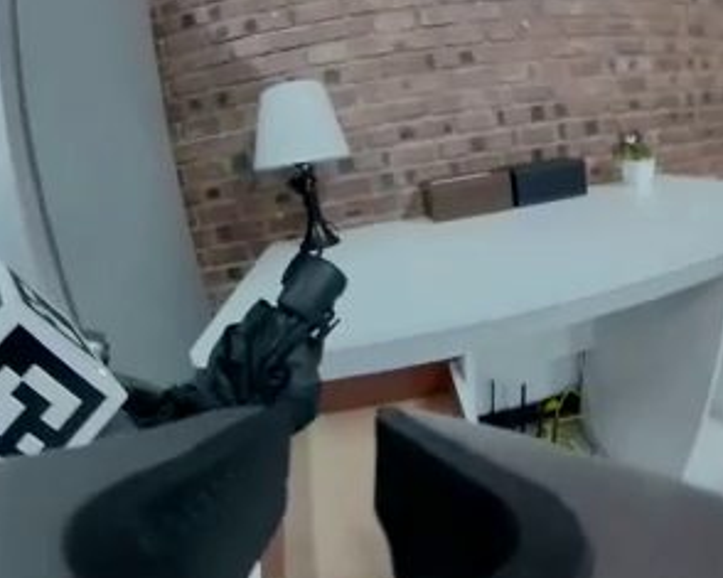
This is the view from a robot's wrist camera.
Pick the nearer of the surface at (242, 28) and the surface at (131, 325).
surface at (131, 325)

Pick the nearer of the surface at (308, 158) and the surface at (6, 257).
surface at (6, 257)

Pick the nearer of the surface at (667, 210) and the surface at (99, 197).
surface at (99, 197)

